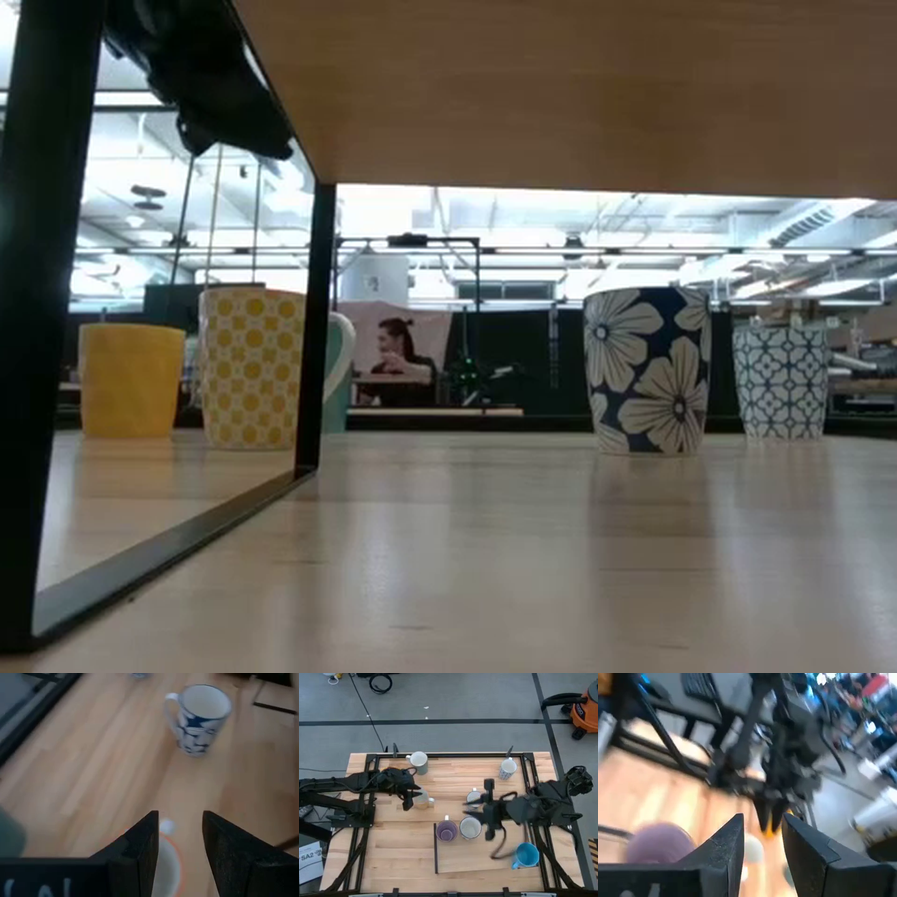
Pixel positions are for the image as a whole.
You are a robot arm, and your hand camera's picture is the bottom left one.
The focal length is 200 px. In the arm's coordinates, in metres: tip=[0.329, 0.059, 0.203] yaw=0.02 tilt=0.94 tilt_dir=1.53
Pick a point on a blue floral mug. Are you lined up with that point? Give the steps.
Blue floral mug: pixel (198, 715)
Going straight down, the gripper lands at: (167, 868)
Gap right in the image ≈ 0.046 m
Gap up in the image ≈ 0.215 m
Image right, in the arm's axes = (cos(yaw), sin(yaw)) = (cos(0.02), sin(0.02)) = (1.000, 0.020)
Image up, in the arm's axes = (-sin(yaw), cos(yaw)) = (-0.020, 1.000)
Move = gap right × image right + gap up × image up = 0.046 × (1.000, 0.020) + 0.215 × (-0.020, 1.000) = (0.042, 0.216) m
Target = tip + move = (0.329, 0.059) + (0.042, 0.216) = (0.371, 0.275) m
Length of the move = √(0.042² + 0.216²) = 0.220 m
Lined up (within 0.02 m)? 0.220 ≥ 0.02, so no
